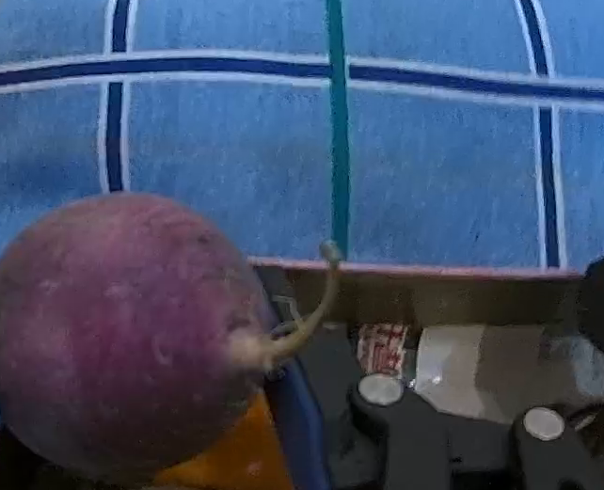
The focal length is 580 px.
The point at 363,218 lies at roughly 18.8 centimeters from the camera.
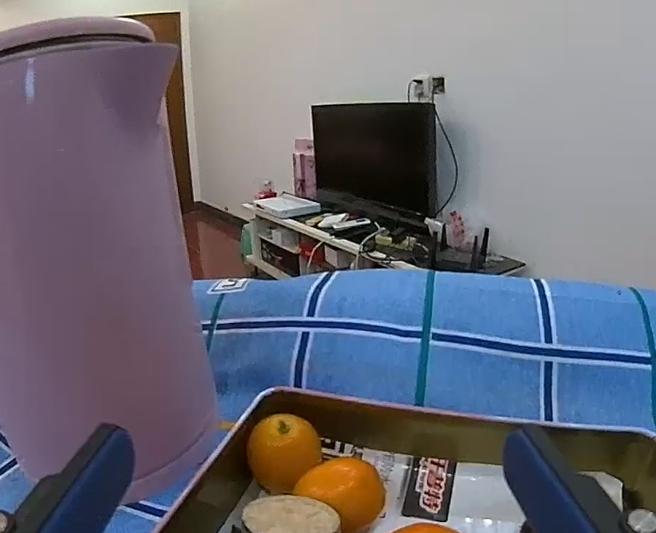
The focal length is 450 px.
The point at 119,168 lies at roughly 16.7 centimeters from the camera.
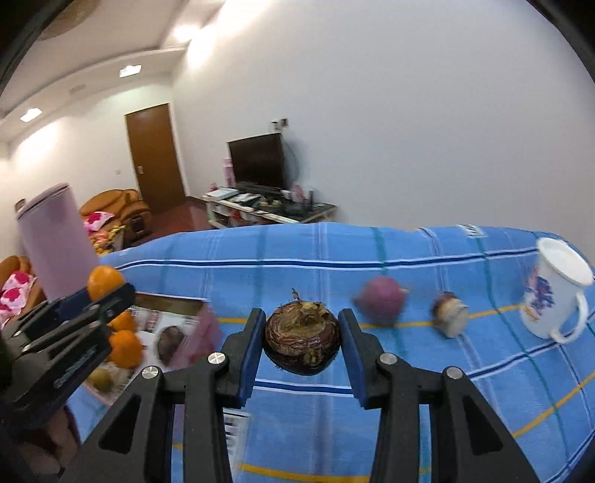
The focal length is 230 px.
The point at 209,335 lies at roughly 21.1 centimeters from the camera.
